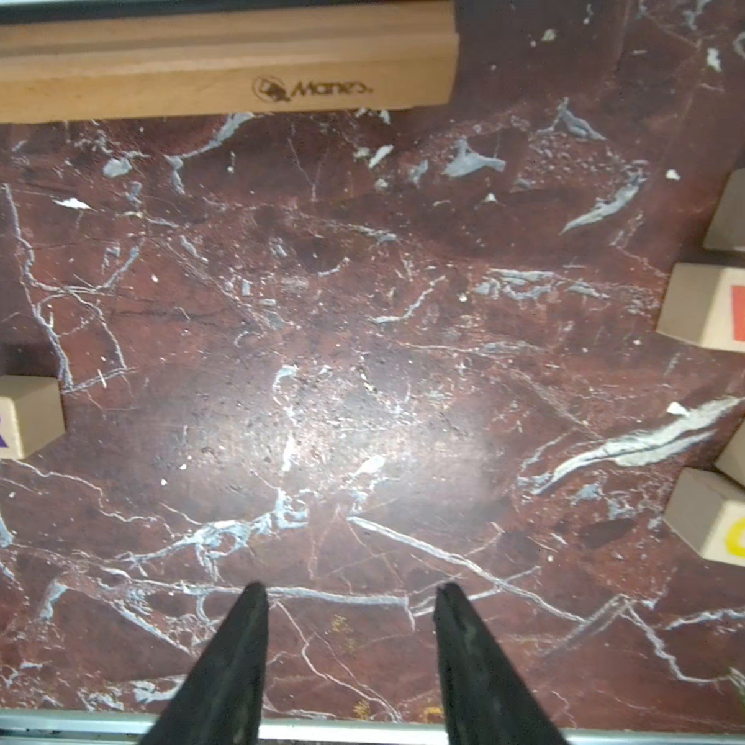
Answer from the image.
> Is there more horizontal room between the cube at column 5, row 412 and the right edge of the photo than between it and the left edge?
yes
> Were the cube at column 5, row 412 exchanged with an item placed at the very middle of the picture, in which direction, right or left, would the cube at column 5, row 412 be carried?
right
